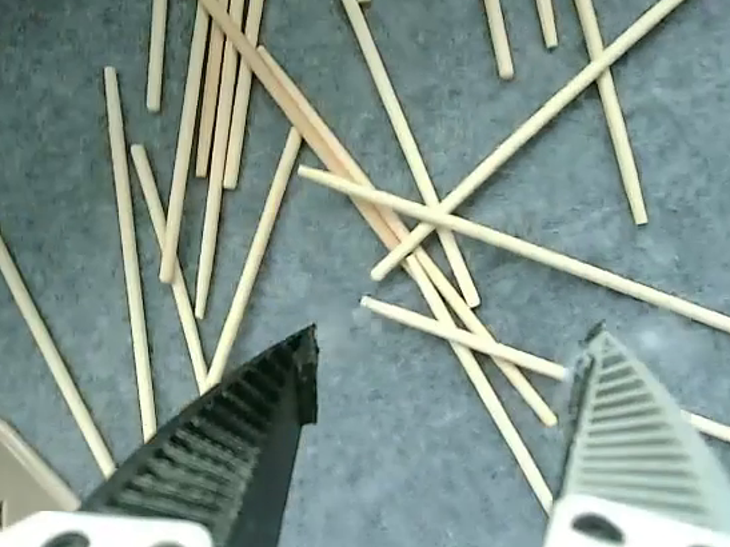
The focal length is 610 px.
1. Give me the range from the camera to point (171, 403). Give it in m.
Approximately 0.252 m.
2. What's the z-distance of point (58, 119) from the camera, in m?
Approximately 0.235 m.
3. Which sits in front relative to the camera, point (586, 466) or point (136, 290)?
Point (586, 466).
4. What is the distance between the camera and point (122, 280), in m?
Approximately 0.247 m.
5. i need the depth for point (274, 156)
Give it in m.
Approximately 0.236 m.
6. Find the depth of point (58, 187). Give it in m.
Approximately 0.241 m.
